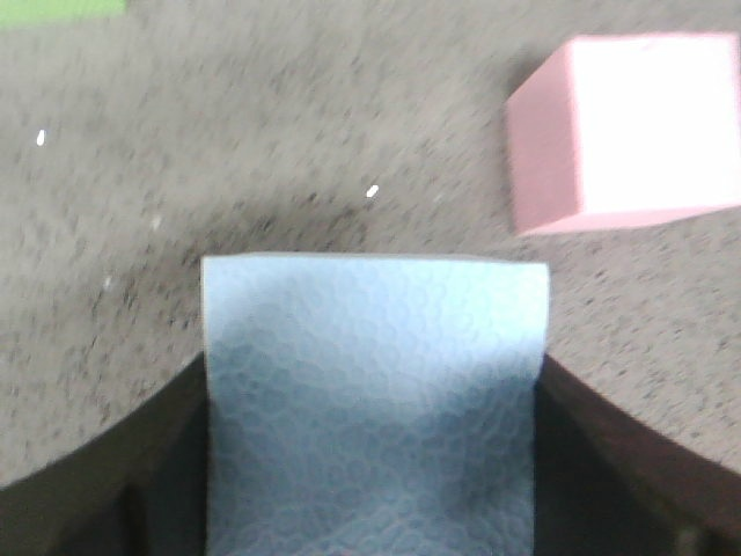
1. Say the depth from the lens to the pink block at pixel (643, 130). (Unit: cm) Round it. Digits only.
19
